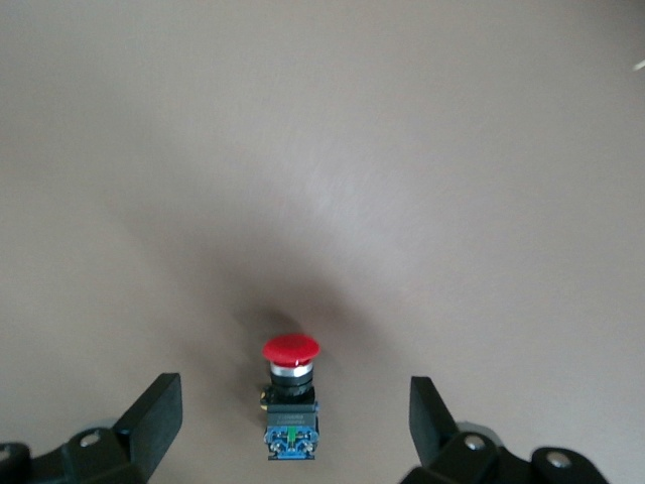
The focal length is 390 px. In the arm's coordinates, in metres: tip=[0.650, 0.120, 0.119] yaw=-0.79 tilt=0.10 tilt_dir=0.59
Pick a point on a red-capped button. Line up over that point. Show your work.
Red-capped button: pixel (289, 350)
Where the gripper would land: (305, 323)
Error right in the picture ≈ -0.010 m
Error up in the picture ≈ -0.011 m
Picture right, in the arm's axes = (cos(yaw), sin(yaw)) = (cos(-0.79), sin(-0.79)) = (0.704, -0.710)
Picture up, in the arm's axes = (-sin(yaw), cos(yaw)) = (0.710, 0.704)
Move = error right × picture right + error up × picture up = -0.010 × (0.704, -0.710) + (-0.011) × (0.710, 0.704) = (-0.015, -0.001) m
Target = tip + move = (0.650, 0.120) + (-0.015, -0.001) = (0.635, 0.119) m
Distance to move = √((-0.015)² + (-0.001)²) = 0.015 m
Already lined up (within 0.02 m)? 0.015 < 0.02, so yes
